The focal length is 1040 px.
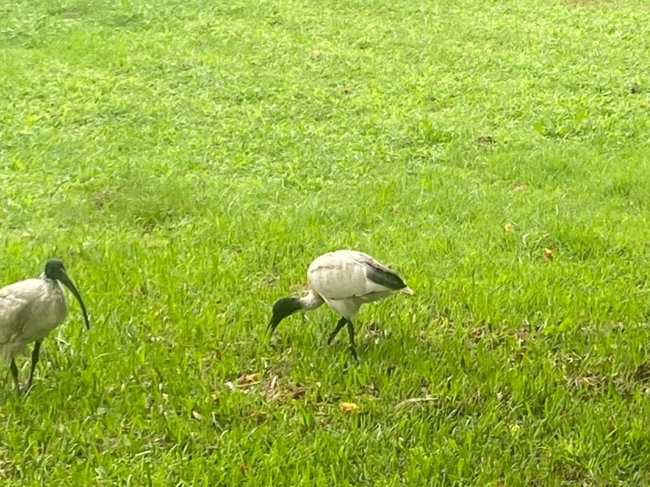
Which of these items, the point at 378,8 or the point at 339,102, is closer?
the point at 339,102

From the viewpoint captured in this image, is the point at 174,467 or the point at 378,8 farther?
the point at 378,8

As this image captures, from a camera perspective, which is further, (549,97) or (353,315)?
(549,97)

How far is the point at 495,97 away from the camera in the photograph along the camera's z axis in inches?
358

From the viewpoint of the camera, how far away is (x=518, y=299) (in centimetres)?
500

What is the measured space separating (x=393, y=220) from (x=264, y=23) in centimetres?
626

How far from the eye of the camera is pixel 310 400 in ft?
13.9

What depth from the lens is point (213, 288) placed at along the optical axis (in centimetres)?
527

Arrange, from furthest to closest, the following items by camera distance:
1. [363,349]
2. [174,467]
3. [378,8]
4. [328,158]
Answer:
[378,8] → [328,158] → [363,349] → [174,467]

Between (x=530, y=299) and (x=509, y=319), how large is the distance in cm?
24

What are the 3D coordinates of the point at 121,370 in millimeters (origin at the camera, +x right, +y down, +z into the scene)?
(-852, 532, 4432)

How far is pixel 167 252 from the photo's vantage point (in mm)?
5756

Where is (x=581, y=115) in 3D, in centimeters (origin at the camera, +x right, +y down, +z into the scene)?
(212, -106, 842)

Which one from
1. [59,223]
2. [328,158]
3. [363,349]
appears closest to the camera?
[363,349]

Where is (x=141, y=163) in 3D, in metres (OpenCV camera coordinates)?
(-1.31, -0.57, 7.49)

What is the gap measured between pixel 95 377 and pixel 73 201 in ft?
8.99

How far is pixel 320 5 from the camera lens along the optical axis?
1289 cm

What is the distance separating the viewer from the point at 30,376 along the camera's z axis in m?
4.24

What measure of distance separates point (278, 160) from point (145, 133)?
1253 millimetres

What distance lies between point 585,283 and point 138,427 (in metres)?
2.40

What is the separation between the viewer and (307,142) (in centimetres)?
805

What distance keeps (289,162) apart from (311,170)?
9.1 inches

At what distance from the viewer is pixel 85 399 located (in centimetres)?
420
